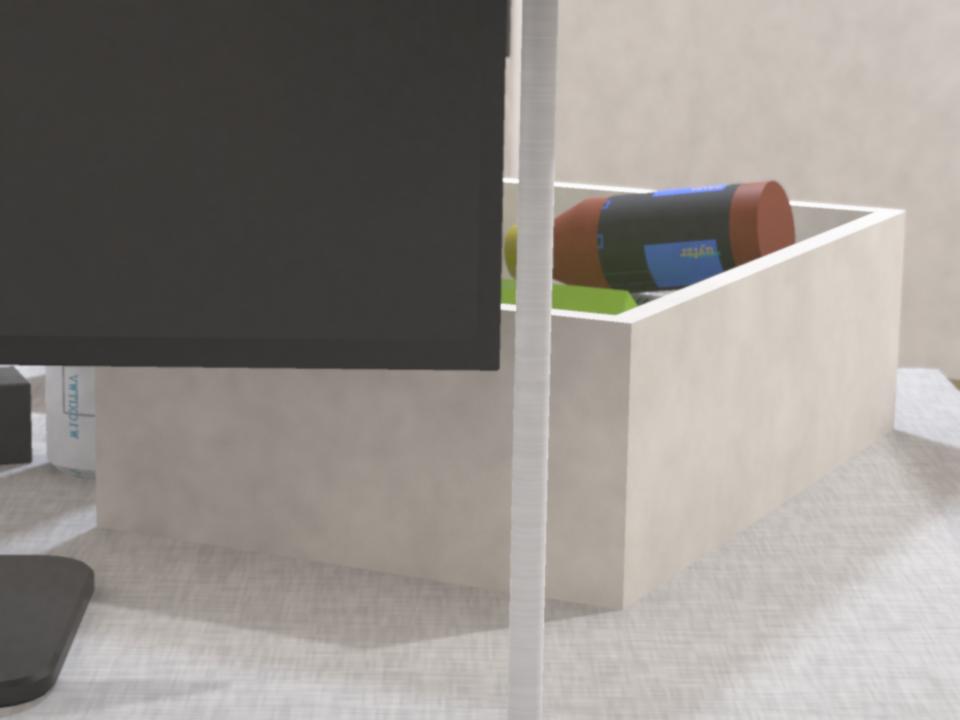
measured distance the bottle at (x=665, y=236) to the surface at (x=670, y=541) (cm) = 24.0
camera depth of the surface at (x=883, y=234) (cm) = 130.0
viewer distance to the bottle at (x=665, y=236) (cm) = 125.8
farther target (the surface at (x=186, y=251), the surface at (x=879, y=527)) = surface at (x=879, y=527)
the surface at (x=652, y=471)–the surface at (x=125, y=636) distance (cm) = 22.8
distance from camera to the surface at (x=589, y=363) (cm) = 100.9
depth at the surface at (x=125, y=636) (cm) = 97.6
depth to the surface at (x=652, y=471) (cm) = 103.6
